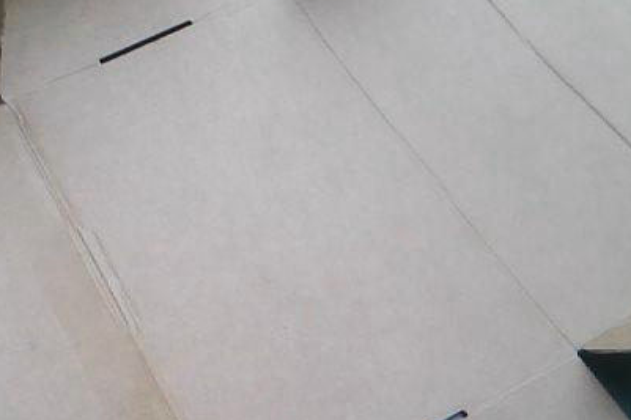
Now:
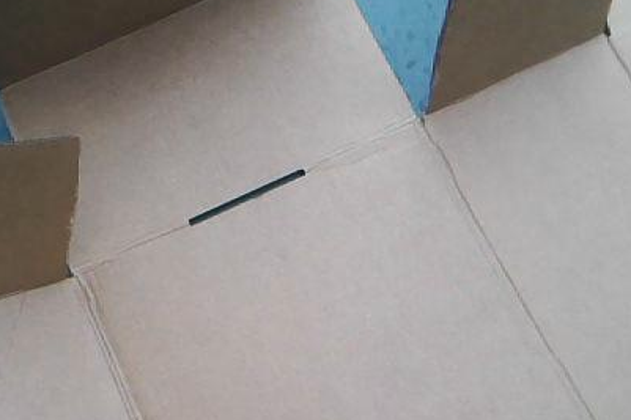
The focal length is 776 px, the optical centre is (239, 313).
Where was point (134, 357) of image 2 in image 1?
[57, 157]
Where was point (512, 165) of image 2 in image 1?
[354, 9]
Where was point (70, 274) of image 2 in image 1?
[1, 101]
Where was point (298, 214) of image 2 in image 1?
[189, 51]
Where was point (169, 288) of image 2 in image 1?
[85, 107]
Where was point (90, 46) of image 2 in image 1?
out of view
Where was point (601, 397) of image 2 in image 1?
[433, 155]
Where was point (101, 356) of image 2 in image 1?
[29, 158]
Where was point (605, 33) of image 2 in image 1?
out of view
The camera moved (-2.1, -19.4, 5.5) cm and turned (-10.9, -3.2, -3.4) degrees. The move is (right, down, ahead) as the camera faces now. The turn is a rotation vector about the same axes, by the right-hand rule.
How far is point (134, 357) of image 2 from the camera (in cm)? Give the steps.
In image 1: (57, 157)
Lens distortion: small
With the camera's turn undone = (57, 157) rotated by (10.9, 3.2, 3.4) degrees = (107, -12)
Shift in y = -12 - 357 = -369 px
Pixels from centre = -12 - 313 = -325 px
Depth = (focal length · move down - pixels from centre · move ahead) / shift = (776 · (-19.4) - (-325) · 5.5) / (-369) = (-15054.4 - (-1787.5)) / (-369) = -13266.9 / (-369) = 36.0 cm
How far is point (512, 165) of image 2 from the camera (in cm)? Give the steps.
In image 1: (354, 9)
Lens distortion: small
With the camera's turn undone = (354, 9) rotated by (10.9, 3.2, 3.4) degrees = (437, -172)
Shift in y = -172 - 165 = -337 px
Pixels from centre = -172 - 313 = -485 px
Depth = (focal length · move down - pixels from centre · move ahead) / shift = (776 · (-19.4) - (-485) · 5.5) / (-337) = (-15054.4 - (-2667.5)) / (-337) = -12386.9 / (-337) = 36.8 cm
